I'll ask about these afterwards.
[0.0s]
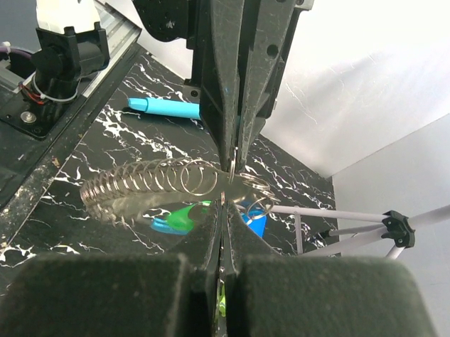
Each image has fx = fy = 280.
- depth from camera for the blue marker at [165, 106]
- 58.9 centimetres
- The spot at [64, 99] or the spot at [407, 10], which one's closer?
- The spot at [64, 99]
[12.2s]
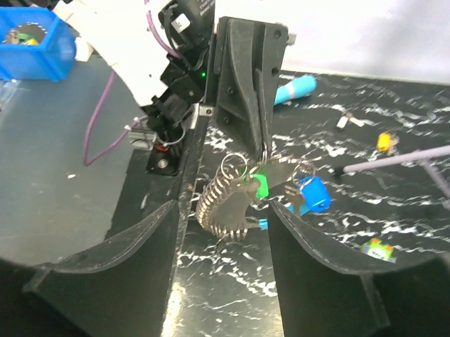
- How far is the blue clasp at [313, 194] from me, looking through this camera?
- 25.0 centimetres
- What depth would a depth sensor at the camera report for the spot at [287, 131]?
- 64.0 centimetres
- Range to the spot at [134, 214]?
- 55.8 centimetres
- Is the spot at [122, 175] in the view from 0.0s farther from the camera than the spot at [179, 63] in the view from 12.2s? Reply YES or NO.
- NO
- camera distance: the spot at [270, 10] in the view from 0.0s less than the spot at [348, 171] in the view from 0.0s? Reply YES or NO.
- YES
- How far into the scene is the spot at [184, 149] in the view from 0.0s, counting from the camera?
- 60.2 centimetres
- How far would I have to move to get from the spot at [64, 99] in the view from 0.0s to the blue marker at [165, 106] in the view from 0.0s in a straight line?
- 18.9 centimetres
